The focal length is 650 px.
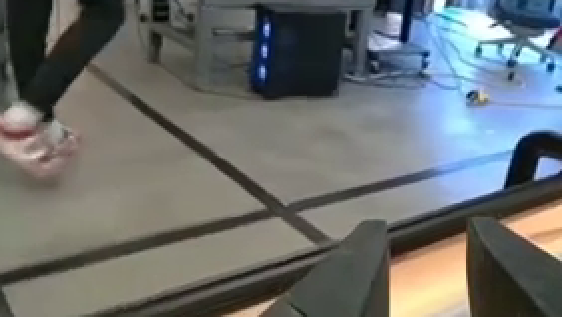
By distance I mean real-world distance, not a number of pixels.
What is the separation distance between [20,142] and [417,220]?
238.0cm

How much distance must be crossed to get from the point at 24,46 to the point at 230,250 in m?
1.205

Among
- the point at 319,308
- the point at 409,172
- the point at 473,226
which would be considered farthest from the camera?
the point at 409,172

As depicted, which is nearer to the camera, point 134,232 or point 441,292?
point 441,292

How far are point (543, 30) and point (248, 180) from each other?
3731mm

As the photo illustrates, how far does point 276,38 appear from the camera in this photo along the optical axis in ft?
12.080

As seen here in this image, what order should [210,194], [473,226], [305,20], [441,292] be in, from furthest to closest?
[305,20], [210,194], [441,292], [473,226]

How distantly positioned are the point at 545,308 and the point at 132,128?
3.239m

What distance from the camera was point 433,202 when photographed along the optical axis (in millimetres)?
2728

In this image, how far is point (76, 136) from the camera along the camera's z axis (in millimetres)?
2920

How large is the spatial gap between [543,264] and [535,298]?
0.49 inches

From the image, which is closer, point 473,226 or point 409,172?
point 473,226

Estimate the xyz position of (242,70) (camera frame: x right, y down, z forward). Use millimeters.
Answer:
(-236, -576, 4286)

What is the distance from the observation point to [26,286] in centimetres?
197.4

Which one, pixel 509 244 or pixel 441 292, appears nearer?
pixel 509 244

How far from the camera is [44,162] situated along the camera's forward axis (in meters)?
2.676

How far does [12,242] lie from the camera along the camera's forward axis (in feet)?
7.185

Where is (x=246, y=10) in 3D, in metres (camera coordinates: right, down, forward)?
(-0.210, -0.958, 4.228)

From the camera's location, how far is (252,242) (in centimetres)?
229.9

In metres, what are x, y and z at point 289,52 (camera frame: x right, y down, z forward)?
(0.064, -0.612, 3.748)

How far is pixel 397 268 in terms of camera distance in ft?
1.683

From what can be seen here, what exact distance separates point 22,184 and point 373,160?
1.504m

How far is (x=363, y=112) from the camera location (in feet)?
12.300
